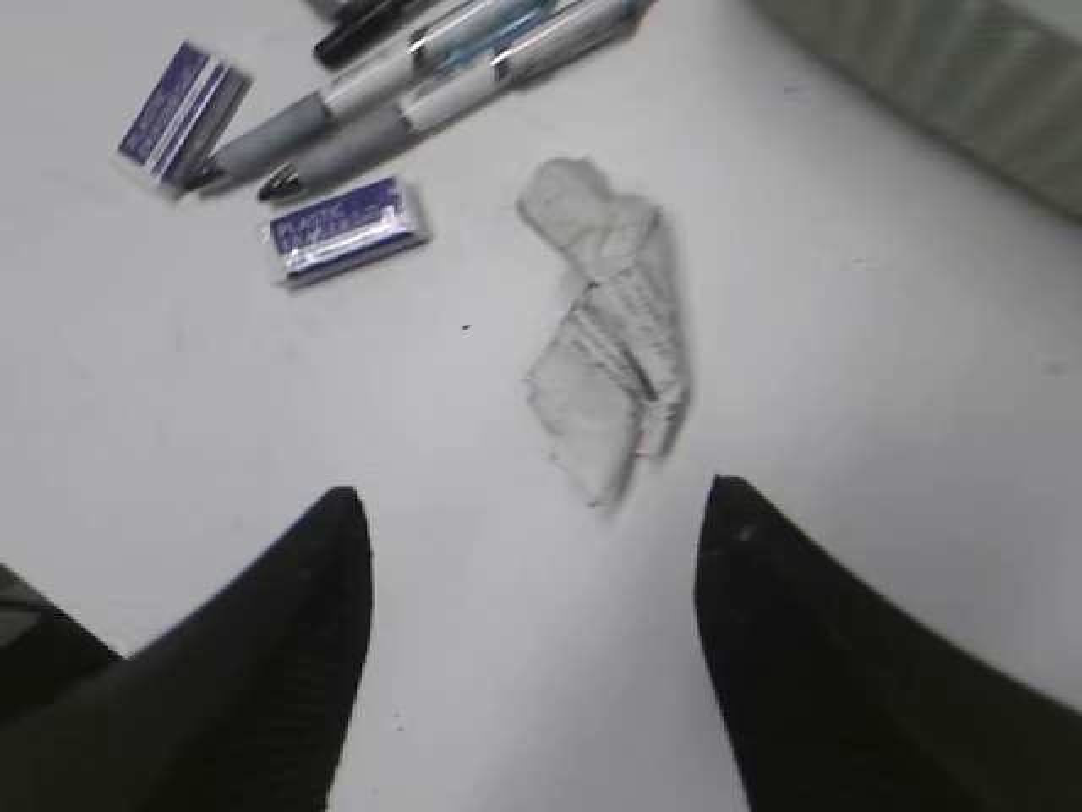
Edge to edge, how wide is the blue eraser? 2.1 cm
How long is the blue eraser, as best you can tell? 4.8 cm
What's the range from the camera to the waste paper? 23.7 cm
